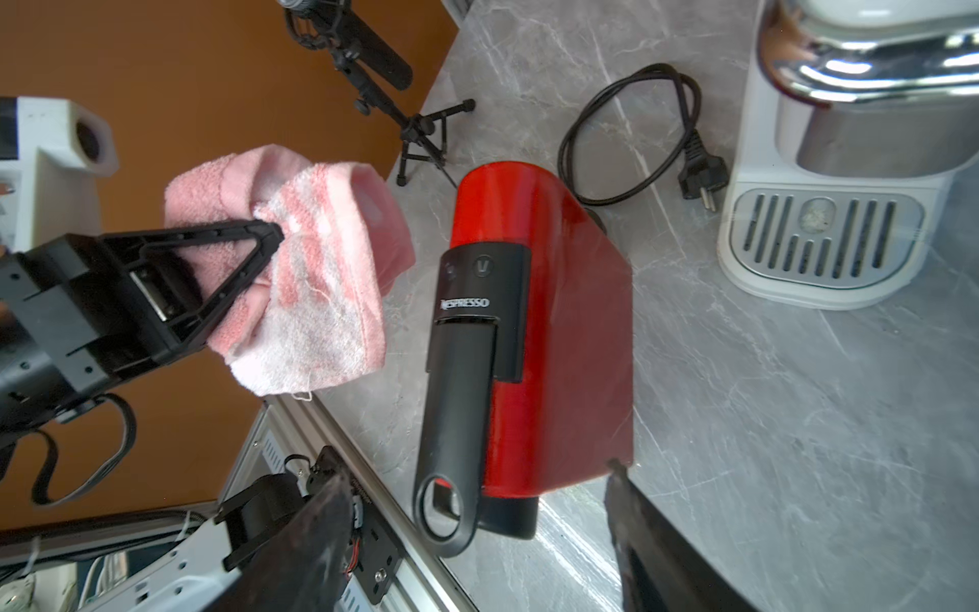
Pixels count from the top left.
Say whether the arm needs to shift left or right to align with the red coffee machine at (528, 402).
right
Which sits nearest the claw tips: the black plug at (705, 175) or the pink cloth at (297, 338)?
pink cloth
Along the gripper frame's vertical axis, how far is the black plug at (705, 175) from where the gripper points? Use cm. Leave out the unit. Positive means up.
4.3
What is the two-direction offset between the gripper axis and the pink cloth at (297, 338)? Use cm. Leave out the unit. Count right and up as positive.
-11.4, -2.8
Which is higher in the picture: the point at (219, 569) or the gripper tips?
the gripper tips
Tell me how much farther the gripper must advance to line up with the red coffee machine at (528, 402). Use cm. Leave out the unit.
7.8
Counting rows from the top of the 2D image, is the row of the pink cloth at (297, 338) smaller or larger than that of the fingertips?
smaller
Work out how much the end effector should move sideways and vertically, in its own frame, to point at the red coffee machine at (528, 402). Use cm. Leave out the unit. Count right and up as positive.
2.5, -4.0
